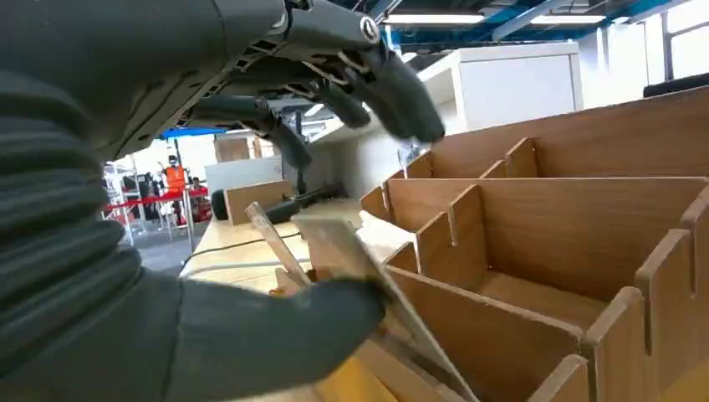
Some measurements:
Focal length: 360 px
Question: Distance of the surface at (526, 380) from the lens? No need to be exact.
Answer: 11 cm

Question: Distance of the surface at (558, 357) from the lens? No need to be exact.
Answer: 10 cm

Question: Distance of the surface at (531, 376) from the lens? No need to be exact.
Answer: 10 cm

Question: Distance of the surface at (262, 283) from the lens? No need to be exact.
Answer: 46 cm

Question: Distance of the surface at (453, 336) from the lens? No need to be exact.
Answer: 13 cm

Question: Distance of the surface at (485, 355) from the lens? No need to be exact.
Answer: 12 cm

